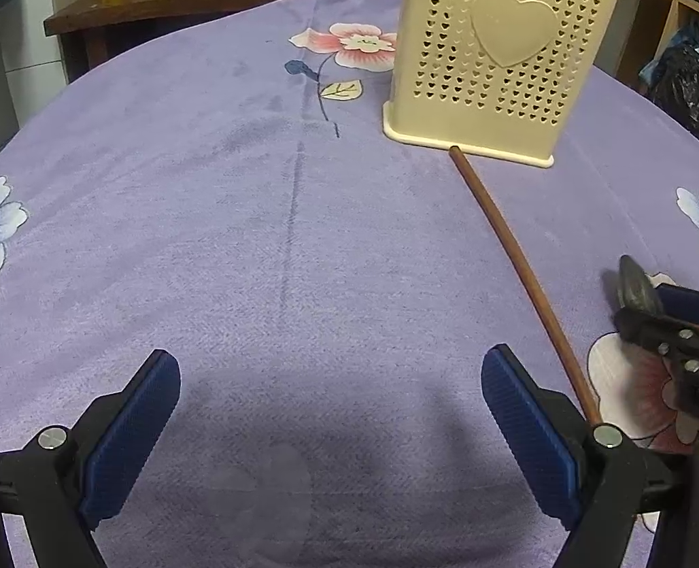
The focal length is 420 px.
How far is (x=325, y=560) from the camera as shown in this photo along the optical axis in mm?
115

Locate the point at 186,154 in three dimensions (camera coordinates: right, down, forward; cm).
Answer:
(-10.2, -8.0, 23.9)

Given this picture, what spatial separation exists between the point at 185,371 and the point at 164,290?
0.140ft

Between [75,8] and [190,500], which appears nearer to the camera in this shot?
[190,500]

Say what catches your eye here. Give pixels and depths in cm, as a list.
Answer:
- round table [194,223]: 20.2 cm
- holder [506,39]: 20.9 cm
- chopstick [527,276]: 20.3 cm

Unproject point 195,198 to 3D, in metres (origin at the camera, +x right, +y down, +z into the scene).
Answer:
(-0.084, -0.046, 0.214)

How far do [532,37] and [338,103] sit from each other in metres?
0.16

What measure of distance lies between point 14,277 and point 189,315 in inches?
4.03

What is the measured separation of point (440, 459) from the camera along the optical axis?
0.465 ft

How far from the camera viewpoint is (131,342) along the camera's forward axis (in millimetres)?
154

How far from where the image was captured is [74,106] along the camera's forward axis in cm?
27.4

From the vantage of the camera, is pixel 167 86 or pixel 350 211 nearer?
pixel 350 211

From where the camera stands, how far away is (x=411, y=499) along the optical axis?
131 millimetres

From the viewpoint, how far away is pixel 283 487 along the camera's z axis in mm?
129

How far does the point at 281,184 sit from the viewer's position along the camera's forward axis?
9.03 inches

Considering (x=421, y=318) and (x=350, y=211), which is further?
(x=350, y=211)

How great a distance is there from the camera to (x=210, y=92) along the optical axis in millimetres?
296

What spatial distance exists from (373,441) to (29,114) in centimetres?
106.4
